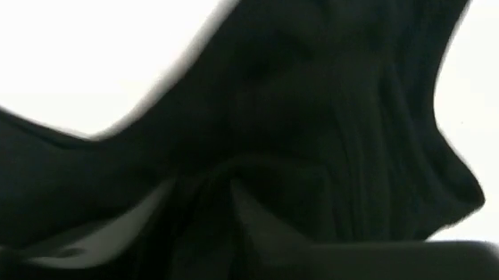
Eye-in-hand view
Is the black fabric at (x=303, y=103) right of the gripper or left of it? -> Right!
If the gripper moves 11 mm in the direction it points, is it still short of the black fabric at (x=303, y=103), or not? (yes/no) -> yes
